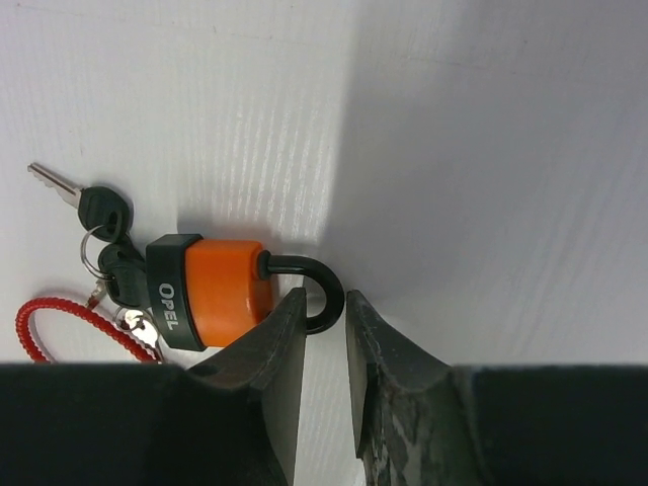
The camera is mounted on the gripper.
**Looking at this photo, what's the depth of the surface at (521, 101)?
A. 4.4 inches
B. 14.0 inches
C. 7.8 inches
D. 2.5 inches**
A.

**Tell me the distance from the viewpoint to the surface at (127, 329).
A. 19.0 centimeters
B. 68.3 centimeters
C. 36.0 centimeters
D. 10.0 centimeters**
A.

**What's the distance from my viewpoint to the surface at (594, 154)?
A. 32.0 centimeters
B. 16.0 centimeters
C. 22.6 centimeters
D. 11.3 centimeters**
D.

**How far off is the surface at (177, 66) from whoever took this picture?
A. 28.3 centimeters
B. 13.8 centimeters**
B.

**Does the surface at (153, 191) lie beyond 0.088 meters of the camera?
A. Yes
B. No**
A.

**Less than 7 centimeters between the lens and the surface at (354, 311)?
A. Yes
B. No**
B.

